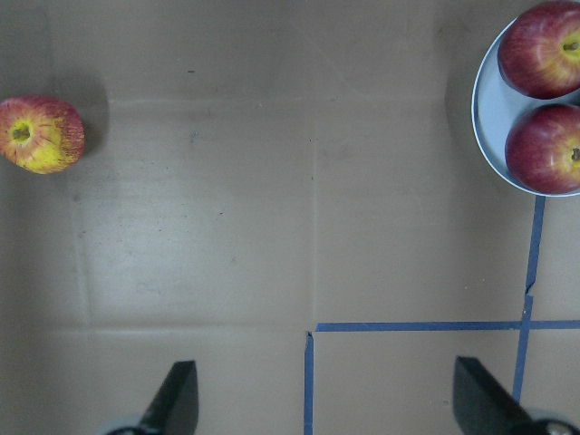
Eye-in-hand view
How far away from the viewer does the spot at pixel x=89, y=178 sit?
0.428 meters
From this vantage point, how far off is the spot at pixel x=374, y=280?
0.449 meters
Depth of the spot at pixel x=263, y=330 from the viewer?
0.461 meters
I'd like to know which is nearer the camera: the spot at pixel x=546, y=38 or the spot at pixel x=499, y=317.
the spot at pixel x=546, y=38
Any idea how far the spot at pixel x=536, y=105 is from the spot at pixel x=451, y=305?
0.218 meters
Now find how far the spot at pixel x=499, y=317 is from the spot at pixel x=546, y=38.
0.282 meters
how far away is the spot at pixel x=536, y=105 from the camera in this shot
0.399 meters
Compute the norm of the vector from the spot at pixel x=89, y=178 to the spot at pixel x=263, y=330.
0.241 meters
